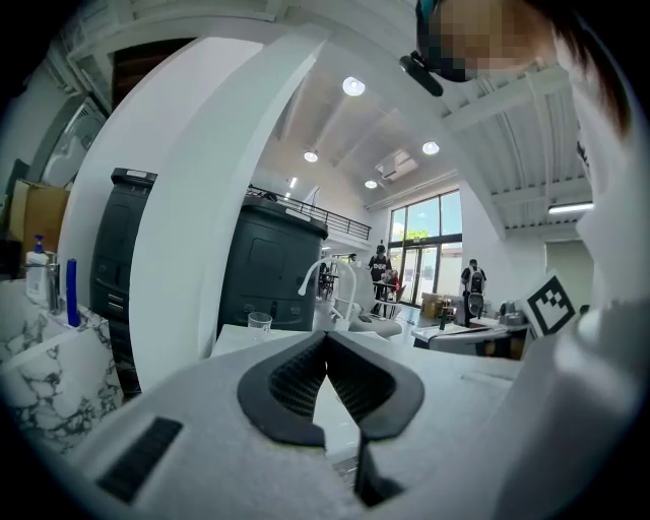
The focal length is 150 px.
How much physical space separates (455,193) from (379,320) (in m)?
5.559

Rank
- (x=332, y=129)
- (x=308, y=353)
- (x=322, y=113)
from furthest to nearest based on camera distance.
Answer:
(x=332, y=129), (x=322, y=113), (x=308, y=353)

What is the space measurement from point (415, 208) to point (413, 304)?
12.022 ft

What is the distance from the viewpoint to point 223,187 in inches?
12.73

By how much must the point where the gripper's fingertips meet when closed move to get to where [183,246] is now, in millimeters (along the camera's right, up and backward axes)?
(-340, 76, -175)

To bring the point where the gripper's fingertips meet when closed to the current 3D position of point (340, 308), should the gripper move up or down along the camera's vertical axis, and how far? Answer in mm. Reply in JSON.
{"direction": "down", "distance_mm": 389}

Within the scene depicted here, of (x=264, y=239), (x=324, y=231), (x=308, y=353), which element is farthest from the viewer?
(x=324, y=231)

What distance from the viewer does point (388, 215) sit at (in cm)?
633.1

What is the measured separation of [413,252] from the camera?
533.8 centimetres

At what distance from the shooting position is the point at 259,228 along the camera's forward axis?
2.110ft

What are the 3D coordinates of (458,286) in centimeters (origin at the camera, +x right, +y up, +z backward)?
(404.3, -93.5, -374.5)

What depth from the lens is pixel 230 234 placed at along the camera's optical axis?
491mm

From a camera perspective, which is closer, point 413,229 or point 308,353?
point 308,353

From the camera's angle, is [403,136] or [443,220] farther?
[443,220]

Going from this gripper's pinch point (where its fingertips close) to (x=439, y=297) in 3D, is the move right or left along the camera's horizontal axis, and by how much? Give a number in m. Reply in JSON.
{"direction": "right", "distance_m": 3.228}

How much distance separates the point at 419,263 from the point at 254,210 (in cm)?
583.6

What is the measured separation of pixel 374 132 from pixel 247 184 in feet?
17.032

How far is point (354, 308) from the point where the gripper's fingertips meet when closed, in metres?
0.951

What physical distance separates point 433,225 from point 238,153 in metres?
6.054

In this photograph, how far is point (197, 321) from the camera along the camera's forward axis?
0.964ft

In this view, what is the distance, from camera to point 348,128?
13.010 ft

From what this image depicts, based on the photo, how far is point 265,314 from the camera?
0.510 metres

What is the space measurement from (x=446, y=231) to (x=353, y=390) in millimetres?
5889

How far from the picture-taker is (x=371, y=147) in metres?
4.475

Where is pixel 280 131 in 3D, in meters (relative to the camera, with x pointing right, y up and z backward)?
(-1.539, 4.362, -4.390)

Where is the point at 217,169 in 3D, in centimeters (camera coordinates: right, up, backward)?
(-27.2, 22.2, -31.3)
